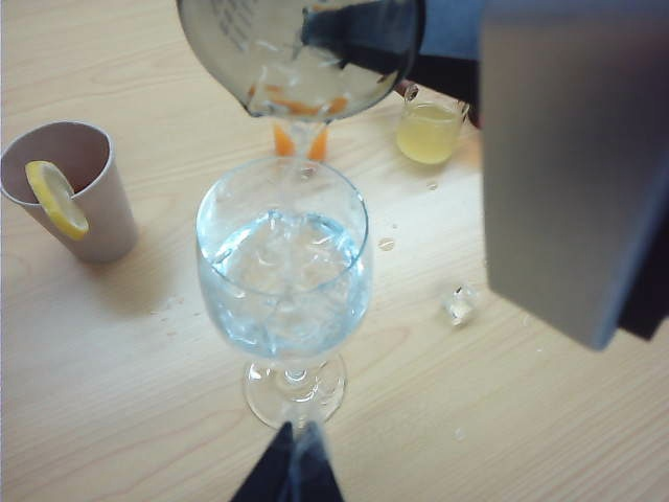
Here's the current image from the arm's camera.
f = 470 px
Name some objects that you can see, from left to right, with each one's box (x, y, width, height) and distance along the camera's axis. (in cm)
1. beige cup: [0, 121, 138, 142]; 35.6 cm
2. lemon slice: [25, 161, 64, 80]; 28.2 cm
3. orange object: [273, 122, 23, 34]; 43.8 cm
4. orange object: [307, 128, 21, 33]; 44.8 cm
5. orange object: [327, 96, 21, 18]; 13.7 cm

